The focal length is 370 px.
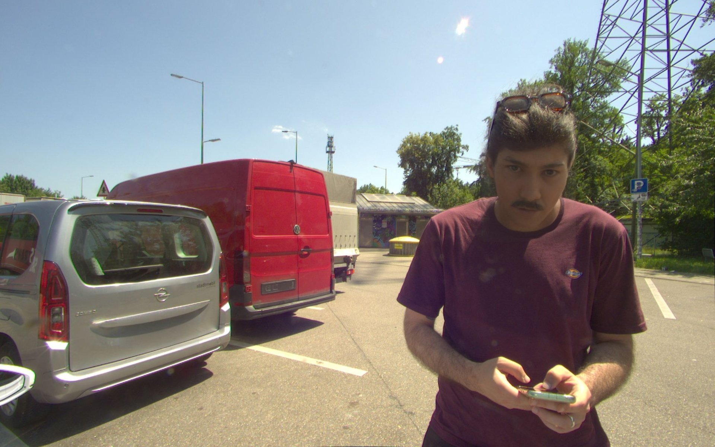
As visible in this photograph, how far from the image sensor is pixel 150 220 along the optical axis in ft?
11.1

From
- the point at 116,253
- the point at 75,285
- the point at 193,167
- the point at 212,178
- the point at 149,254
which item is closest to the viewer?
the point at 75,285

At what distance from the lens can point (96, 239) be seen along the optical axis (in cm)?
316

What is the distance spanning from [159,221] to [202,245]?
541 mm

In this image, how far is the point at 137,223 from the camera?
3225 mm

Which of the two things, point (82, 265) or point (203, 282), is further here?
point (203, 282)

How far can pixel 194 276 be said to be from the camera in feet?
11.8

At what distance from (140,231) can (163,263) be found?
333 mm

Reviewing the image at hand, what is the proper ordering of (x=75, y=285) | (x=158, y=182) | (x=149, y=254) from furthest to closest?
(x=158, y=182)
(x=149, y=254)
(x=75, y=285)

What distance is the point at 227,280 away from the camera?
13.0 feet

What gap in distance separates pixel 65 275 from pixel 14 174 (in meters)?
88.4

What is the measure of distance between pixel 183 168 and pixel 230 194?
1427 millimetres

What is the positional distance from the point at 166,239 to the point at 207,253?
70 cm

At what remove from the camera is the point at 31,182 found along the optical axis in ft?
225

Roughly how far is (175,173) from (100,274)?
11.2ft

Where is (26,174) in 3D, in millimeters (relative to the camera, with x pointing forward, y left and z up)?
(67713, 61468, 9918)

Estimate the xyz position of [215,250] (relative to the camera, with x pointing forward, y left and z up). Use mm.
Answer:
(3904, 1523, -212)

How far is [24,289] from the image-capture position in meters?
2.73

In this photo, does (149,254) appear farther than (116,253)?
Yes

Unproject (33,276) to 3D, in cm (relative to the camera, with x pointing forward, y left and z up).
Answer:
(270, 239, -33)

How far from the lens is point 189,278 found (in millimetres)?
3580

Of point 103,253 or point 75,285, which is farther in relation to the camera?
point 103,253

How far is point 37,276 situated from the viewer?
2.69 m
